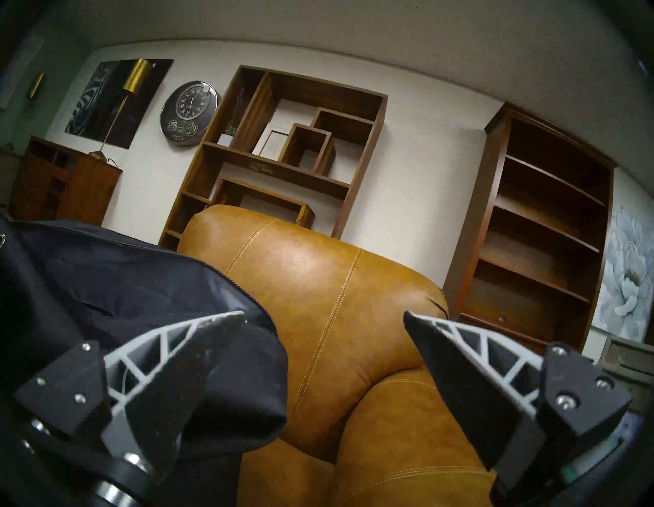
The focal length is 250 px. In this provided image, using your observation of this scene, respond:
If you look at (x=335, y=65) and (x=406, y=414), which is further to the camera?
(x=335, y=65)

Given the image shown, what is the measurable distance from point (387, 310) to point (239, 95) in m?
1.927

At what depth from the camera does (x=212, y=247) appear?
2.190 ft

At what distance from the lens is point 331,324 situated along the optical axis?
0.554 meters

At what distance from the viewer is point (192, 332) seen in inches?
3.12

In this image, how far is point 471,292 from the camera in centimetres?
152.5

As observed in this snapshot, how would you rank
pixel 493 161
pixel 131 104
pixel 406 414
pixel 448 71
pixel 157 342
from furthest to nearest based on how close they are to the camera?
pixel 131 104, pixel 448 71, pixel 493 161, pixel 406 414, pixel 157 342

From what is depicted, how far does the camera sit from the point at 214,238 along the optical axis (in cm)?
68.6

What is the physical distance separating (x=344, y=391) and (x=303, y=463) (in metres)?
0.163

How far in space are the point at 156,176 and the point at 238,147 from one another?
889mm

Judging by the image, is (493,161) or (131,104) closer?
(493,161)

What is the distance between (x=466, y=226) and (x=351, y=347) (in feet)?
4.376

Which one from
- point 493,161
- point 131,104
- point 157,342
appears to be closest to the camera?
point 157,342

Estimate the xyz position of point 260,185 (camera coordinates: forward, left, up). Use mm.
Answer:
(1852, 477, 466)

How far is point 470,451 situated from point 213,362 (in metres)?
0.401

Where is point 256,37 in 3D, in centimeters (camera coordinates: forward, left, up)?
(196.6, 60.0, 188.8)

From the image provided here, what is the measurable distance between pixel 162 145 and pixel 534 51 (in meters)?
2.895

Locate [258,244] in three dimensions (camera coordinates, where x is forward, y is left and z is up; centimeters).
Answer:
(67.1, 17.5, 1.0)

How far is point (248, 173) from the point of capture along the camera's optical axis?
1.870 meters

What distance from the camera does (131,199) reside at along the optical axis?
78.95 inches

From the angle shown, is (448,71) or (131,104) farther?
(131,104)

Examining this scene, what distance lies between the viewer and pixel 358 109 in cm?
170.7

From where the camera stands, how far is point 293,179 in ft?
5.597
